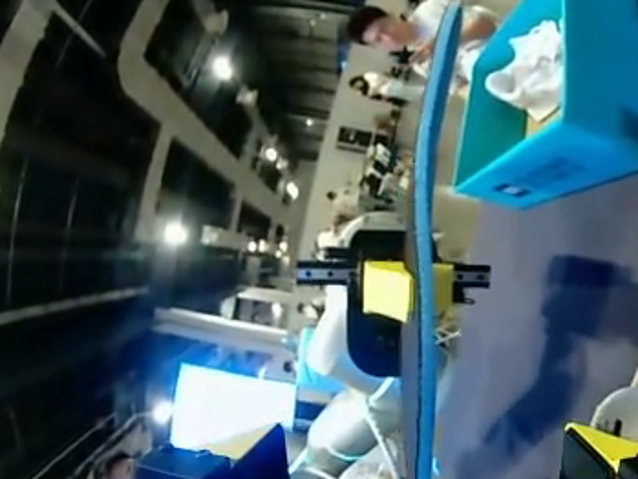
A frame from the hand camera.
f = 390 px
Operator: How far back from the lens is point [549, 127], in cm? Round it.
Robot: 34
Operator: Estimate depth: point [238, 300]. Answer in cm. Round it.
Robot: 724
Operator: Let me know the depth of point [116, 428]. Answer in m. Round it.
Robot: 5.41
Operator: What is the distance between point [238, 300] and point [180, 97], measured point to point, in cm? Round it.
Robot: 386
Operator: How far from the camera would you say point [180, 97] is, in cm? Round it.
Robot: 610
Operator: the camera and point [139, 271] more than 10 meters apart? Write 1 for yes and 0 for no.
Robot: 0
